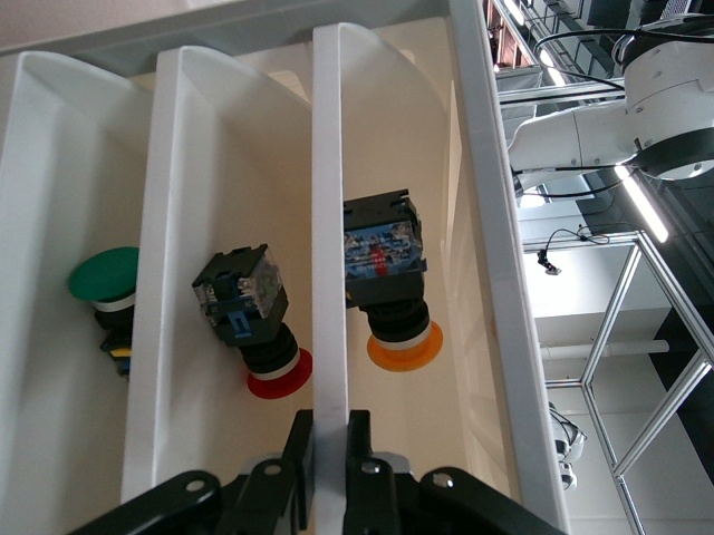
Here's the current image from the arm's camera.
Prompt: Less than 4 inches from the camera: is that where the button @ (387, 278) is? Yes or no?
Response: No.

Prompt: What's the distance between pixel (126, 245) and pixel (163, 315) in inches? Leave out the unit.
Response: 3.9

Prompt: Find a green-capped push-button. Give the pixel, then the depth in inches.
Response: (107, 292), 8.0 inches

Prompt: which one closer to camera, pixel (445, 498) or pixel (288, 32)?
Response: pixel (445, 498)

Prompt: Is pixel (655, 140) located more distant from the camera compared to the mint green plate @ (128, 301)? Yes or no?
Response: No mint green plate visible.

